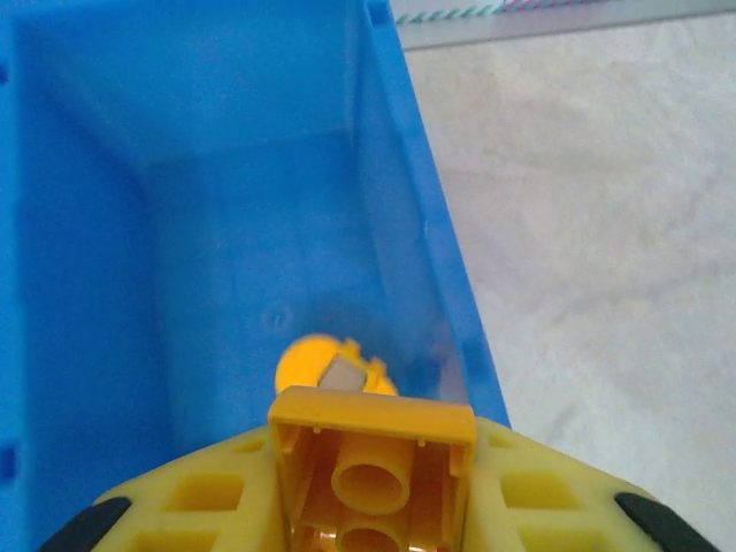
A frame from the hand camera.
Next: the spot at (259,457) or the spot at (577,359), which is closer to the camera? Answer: spot at (259,457)
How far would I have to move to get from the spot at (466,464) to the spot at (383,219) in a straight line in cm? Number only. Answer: 17.6
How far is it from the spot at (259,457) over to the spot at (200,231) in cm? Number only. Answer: 21.2
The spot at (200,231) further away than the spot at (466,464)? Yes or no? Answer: yes
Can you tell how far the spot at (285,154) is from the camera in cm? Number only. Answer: 27.6
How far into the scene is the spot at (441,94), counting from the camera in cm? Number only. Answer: 29.7
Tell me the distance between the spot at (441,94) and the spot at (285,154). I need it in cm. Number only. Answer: 11.1
